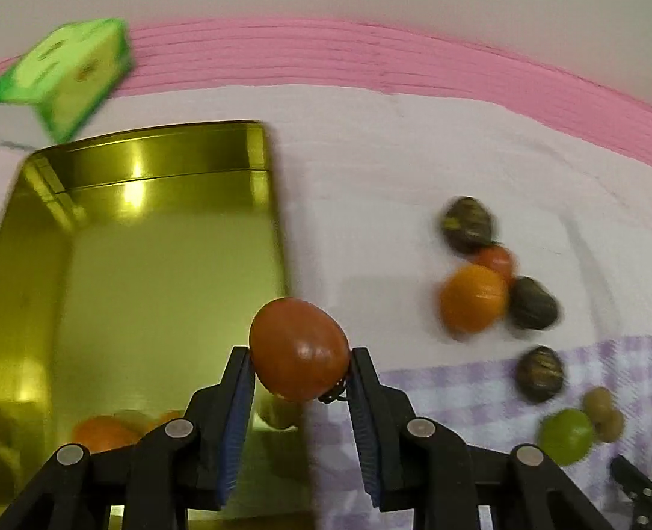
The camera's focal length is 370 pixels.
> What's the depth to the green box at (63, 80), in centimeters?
21
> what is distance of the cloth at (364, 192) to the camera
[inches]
10
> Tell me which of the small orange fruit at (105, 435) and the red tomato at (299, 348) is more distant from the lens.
small orange fruit
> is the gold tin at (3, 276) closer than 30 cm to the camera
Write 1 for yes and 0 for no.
1
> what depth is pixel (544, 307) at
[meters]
0.21
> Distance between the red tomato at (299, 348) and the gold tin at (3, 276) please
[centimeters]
19
